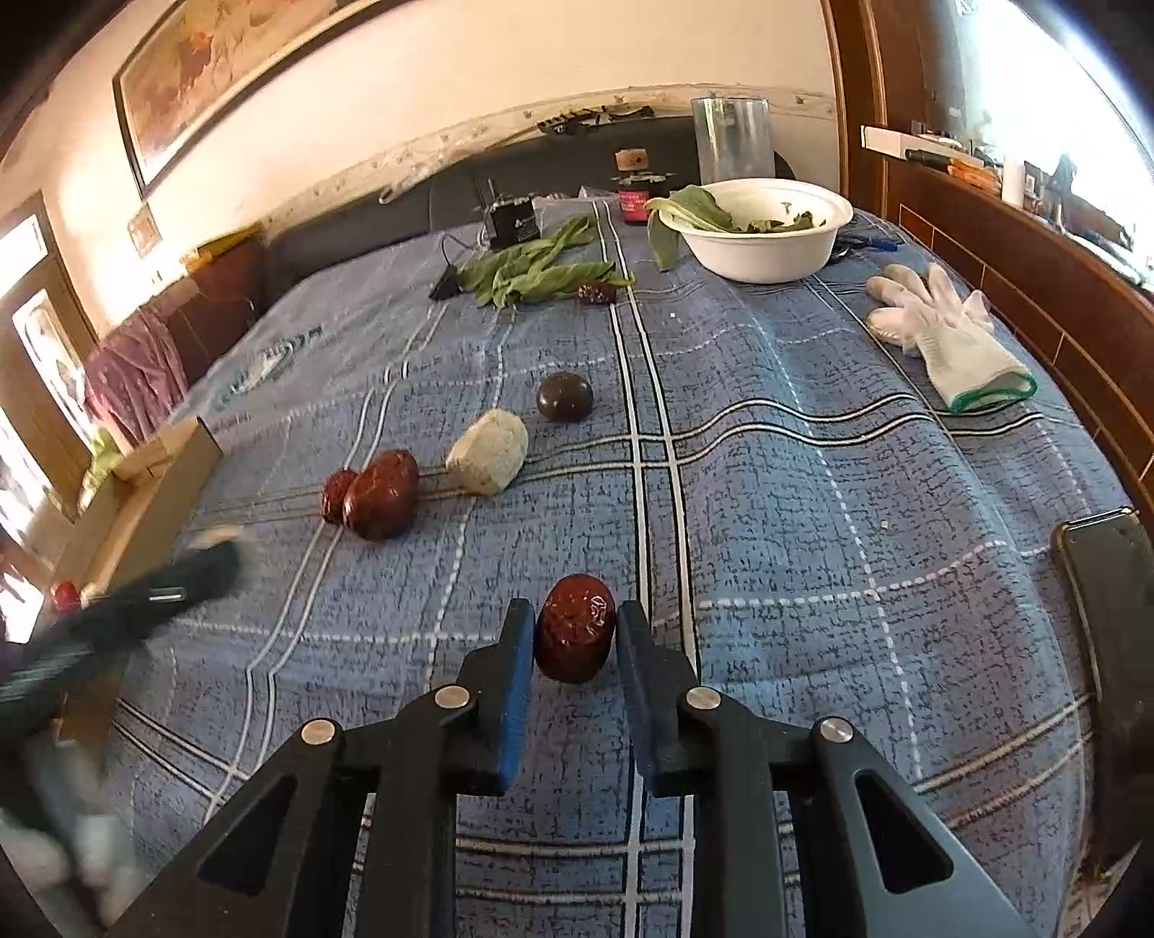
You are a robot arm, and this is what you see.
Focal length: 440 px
Vertical direction of the red fruit at pixel (578, 613) from the dark round fruit at pixel (562, 395) in the frame: down
In this photo, the way the white glove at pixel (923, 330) must go, left or right, to reach the red fruit at pixel (578, 613) is left.
direction to move the dark round fruit at pixel (562, 395) to reach the white glove, left or right: right
